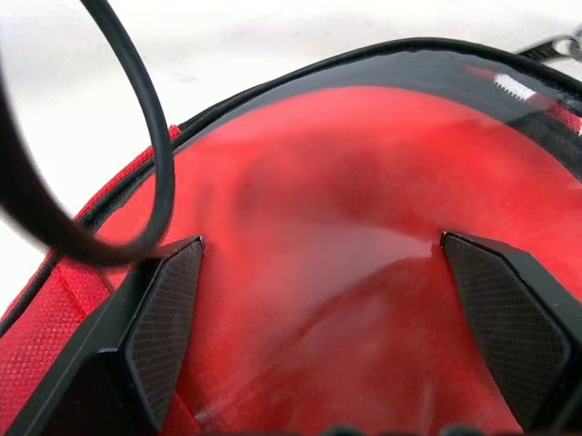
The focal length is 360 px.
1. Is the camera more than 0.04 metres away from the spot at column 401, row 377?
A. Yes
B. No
A
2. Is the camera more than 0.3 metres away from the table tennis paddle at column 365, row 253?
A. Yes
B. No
B
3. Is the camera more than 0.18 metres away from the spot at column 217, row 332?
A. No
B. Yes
A
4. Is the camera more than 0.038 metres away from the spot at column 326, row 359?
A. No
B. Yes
B
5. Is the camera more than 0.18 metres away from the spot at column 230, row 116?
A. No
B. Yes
A
